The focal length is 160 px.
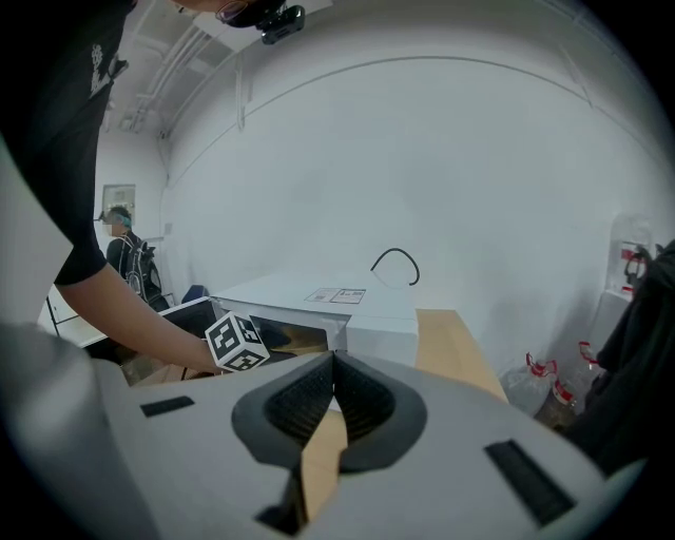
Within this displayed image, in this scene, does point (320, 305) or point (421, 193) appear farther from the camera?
point (421, 193)

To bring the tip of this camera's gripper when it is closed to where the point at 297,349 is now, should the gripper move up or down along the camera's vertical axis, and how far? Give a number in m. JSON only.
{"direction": "down", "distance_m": 0.143}

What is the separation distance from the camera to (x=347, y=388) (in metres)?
0.091

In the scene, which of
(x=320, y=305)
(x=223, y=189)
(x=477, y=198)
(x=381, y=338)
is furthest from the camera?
(x=223, y=189)

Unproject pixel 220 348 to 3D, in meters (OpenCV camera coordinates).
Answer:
(-0.176, 0.118, 0.193)

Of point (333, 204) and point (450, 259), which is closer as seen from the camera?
point (450, 259)

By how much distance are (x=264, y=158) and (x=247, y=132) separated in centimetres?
30.8

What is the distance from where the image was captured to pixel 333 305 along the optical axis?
0.798 feet

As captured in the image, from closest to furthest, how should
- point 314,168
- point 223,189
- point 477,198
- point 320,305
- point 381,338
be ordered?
point 381,338 < point 320,305 < point 477,198 < point 314,168 < point 223,189

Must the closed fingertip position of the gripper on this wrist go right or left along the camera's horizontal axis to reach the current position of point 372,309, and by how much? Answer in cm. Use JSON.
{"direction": "right", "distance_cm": 5.6}

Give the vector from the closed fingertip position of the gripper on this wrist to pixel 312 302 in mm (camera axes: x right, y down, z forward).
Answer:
(-36, 0, 154)

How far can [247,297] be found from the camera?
0.988 ft

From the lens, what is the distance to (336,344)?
0.221 meters

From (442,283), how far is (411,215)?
322mm

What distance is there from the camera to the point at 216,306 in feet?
1.024

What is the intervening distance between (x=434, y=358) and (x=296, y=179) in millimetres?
933

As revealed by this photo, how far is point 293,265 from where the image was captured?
852 mm

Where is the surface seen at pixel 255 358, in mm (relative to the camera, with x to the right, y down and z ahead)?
(-132, 140, 219)

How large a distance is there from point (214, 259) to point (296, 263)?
2.714 ft

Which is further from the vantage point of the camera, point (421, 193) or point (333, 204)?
point (333, 204)

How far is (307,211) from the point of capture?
0.756 m

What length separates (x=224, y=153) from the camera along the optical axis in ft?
2.836

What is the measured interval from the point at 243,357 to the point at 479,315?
0.899m

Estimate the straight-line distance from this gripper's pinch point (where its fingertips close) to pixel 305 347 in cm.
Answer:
30.7

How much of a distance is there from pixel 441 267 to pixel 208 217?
160.3cm

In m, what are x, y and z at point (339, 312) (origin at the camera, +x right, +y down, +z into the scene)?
(0.001, 0.059, 0.215)

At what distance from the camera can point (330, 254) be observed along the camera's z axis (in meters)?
0.767
